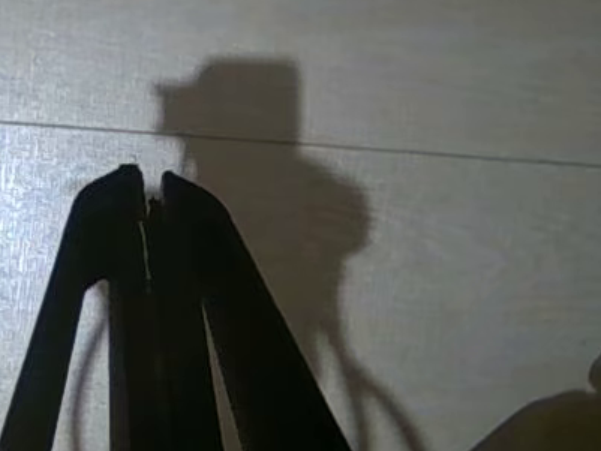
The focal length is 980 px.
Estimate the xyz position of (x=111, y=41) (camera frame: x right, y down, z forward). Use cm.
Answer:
(-10.5, -10.3, 53.6)

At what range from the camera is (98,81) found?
53.6 cm

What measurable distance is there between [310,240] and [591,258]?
15.9cm

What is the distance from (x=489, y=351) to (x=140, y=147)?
23.1 cm

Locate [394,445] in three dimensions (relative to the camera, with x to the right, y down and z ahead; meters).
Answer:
(0.051, 0.126, 0.588)

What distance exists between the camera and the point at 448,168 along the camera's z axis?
584mm

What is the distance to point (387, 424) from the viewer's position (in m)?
0.586

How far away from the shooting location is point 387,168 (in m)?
0.576

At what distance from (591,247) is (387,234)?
0.381ft

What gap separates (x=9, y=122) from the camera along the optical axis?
52.6 centimetres

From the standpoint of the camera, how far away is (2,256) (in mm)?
530

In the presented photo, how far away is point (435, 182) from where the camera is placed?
58.3 centimetres

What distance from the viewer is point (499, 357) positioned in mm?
598

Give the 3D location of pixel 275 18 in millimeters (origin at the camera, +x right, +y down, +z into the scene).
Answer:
(-17, -115, 556)

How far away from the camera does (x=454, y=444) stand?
59.5cm

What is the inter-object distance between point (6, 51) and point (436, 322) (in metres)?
0.288
